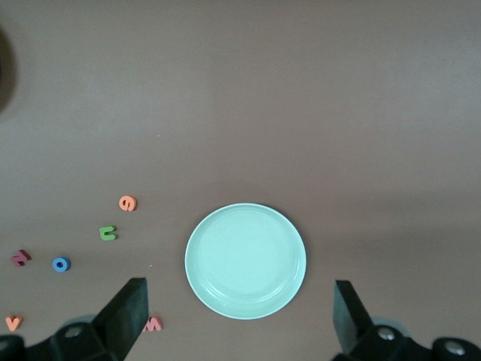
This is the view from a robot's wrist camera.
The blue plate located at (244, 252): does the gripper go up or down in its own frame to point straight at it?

Down

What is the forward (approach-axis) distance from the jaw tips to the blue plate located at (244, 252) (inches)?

Approx. 14.1 inches

